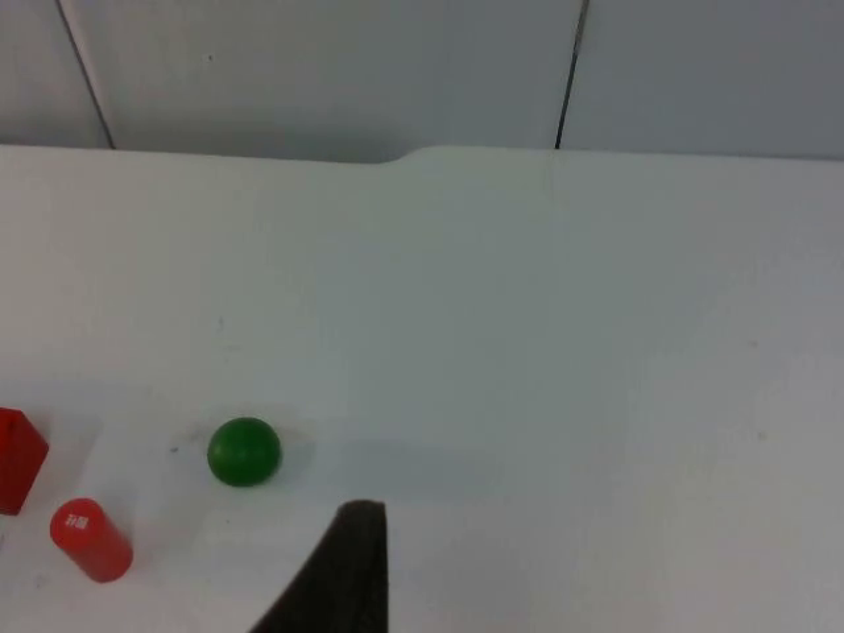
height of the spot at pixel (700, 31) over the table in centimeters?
Its height is 12.0 centimetres.
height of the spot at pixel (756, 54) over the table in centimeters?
Its height is 10.1 centimetres.
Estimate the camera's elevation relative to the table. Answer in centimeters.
It's 47.2 centimetres up.
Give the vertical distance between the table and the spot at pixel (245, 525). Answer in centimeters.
Its height is 0.0 centimetres.
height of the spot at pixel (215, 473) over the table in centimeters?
Its height is 2.2 centimetres.
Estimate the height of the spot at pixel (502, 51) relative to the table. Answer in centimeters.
Its height is 9.7 centimetres.
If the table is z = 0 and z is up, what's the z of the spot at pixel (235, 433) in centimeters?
Its height is 3.8 centimetres.
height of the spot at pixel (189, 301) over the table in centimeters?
It's 0.0 centimetres up.
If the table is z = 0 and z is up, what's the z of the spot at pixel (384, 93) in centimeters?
Its height is 5.1 centimetres.
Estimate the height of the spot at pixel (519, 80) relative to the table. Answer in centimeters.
It's 7.1 centimetres up.
